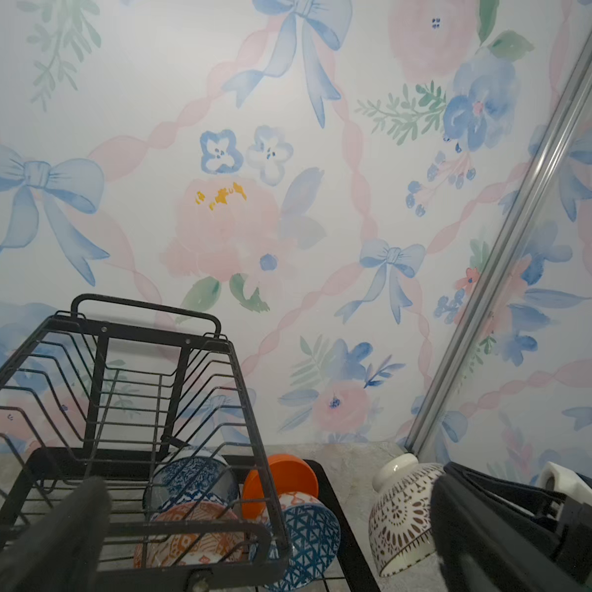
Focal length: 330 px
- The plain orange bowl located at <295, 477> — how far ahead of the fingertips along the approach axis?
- To be level with the plain orange bowl located at <295, 477>, the gripper must still advance 0.265 meters.
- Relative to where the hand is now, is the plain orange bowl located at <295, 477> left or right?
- Relative to my fingers, the plain orange bowl located at <295, 477> is on my right.
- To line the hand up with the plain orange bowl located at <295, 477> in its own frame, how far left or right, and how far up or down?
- Aligning the claw with the plain orange bowl located at <295, 477> in the gripper's own frame takes 0.041 meters right and 0.340 meters down.
